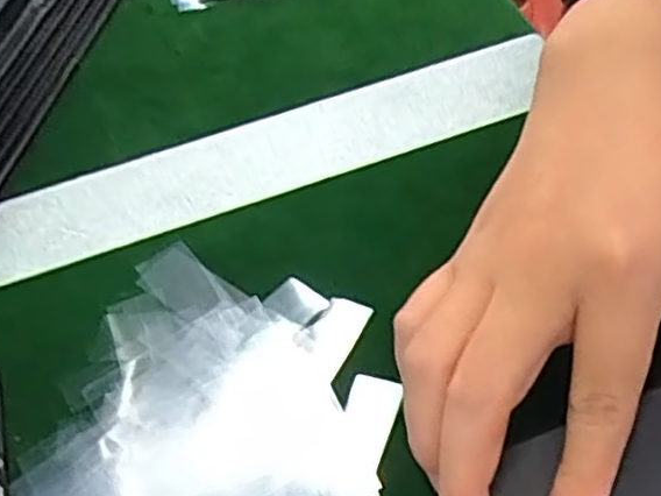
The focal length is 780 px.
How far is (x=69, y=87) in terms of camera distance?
414mm

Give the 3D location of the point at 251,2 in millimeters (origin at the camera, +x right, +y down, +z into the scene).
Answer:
(-40, -131, 445)

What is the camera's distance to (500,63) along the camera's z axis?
0.365m

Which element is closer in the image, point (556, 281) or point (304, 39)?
point (556, 281)

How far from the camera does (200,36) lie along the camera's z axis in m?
0.436

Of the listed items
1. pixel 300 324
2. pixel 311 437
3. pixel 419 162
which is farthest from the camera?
pixel 419 162

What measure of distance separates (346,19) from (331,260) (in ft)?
0.552

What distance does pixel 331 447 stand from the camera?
253mm

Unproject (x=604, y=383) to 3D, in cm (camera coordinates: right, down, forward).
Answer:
(7.5, 3.7, 20.2)

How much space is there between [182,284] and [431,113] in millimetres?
133

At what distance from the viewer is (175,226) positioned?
340 millimetres

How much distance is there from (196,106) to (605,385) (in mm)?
253

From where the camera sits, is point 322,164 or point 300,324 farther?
point 322,164

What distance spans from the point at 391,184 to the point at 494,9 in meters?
0.133

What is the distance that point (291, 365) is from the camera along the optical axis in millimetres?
278

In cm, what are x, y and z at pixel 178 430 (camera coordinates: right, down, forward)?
(-5.1, 6.2, 26.8)

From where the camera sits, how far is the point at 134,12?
454 mm

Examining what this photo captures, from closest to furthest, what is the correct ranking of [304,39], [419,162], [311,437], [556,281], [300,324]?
[556,281] → [311,437] → [300,324] → [419,162] → [304,39]

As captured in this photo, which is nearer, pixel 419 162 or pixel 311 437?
pixel 311 437

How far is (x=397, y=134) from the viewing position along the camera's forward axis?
0.347 m

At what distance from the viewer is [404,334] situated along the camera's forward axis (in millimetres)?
237

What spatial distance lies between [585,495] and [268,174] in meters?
0.202

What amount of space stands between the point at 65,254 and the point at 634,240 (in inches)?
9.21
